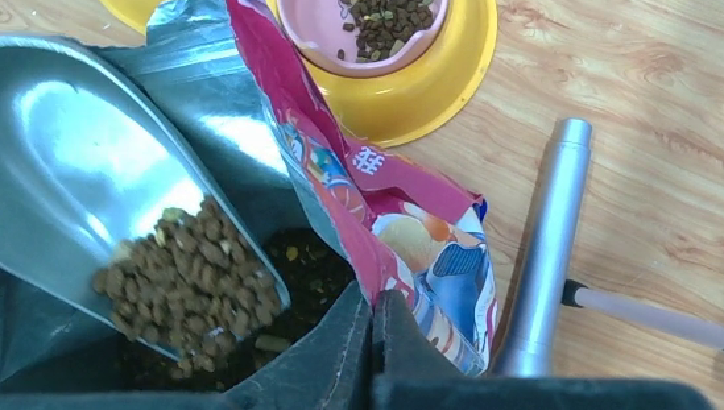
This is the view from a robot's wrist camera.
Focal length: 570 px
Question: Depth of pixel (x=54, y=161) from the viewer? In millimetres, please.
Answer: 207

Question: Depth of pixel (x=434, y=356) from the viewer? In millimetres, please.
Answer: 94

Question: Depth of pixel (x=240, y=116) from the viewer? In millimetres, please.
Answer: 193

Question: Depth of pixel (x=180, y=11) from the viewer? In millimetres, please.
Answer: 178

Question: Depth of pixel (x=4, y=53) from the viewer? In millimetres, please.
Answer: 176

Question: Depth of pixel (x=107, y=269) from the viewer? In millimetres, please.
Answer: 221

